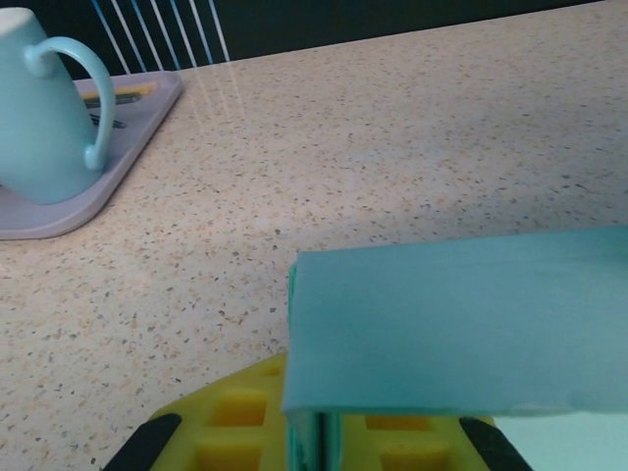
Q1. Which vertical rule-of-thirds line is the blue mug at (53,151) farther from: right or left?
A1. right

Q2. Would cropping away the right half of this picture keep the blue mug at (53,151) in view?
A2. yes

